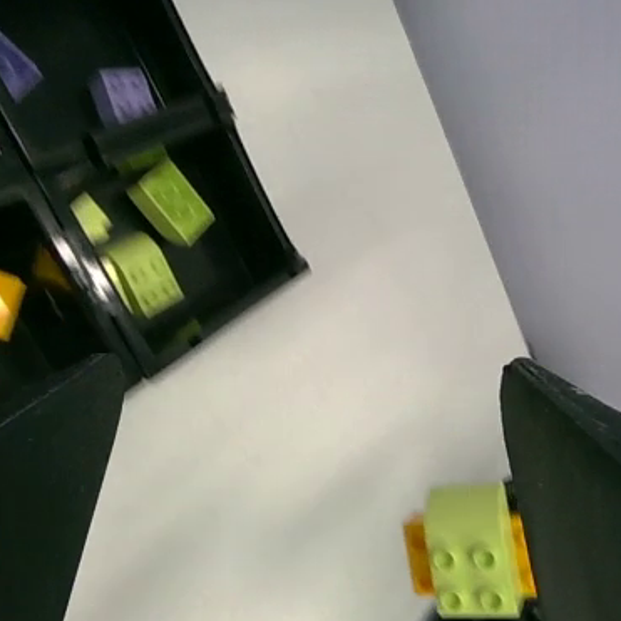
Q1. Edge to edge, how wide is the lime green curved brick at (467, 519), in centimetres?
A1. approximately 3.3 centimetres

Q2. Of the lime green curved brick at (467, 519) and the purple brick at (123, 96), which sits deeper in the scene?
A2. the purple brick

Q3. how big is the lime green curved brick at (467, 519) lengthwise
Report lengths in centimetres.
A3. approximately 5.0 centimetres

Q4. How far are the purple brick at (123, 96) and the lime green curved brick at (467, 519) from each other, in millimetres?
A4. approximately 325 millimetres

